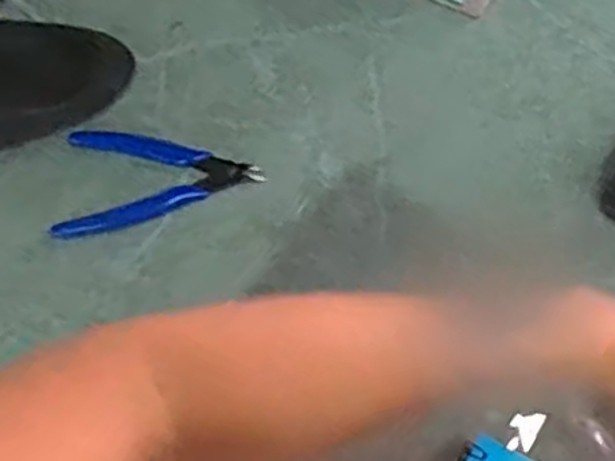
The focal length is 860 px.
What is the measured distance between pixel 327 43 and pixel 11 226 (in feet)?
0.745

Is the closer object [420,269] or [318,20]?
[420,269]

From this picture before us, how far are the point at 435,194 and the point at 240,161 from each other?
0.128 meters

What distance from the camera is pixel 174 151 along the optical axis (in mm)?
579

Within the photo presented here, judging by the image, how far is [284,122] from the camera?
58.3 cm

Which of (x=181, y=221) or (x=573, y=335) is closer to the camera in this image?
(x=573, y=335)

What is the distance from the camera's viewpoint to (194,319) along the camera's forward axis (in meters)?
0.339

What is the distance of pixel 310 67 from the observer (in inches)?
23.50

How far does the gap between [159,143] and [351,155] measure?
0.405ft

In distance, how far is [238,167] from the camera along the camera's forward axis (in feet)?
1.873

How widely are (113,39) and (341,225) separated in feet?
0.724

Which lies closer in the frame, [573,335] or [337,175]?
[573,335]

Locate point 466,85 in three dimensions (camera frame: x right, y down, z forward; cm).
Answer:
(10.6, -9.7, 56.5)

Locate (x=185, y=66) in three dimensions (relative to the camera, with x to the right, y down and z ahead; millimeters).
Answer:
(-81, -115, 621)

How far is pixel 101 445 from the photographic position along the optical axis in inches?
12.15

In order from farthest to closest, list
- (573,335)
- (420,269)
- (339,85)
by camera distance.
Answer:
(339,85)
(420,269)
(573,335)

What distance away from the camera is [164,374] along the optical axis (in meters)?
0.324

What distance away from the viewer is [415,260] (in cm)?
52.5

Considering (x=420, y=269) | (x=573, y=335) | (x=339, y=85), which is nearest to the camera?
(x=573, y=335)

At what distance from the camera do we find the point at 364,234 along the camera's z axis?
1.754 ft

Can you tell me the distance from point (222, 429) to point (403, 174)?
254mm

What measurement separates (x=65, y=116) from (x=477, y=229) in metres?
0.288

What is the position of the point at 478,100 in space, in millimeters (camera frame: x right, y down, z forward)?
(112, -86, 557)
